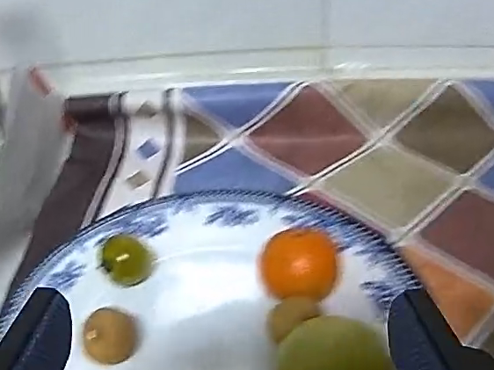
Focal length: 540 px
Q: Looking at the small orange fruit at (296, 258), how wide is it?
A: Approximately 1.5 inches
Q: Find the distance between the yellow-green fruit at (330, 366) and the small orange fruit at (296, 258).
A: Approximately 2.6 inches
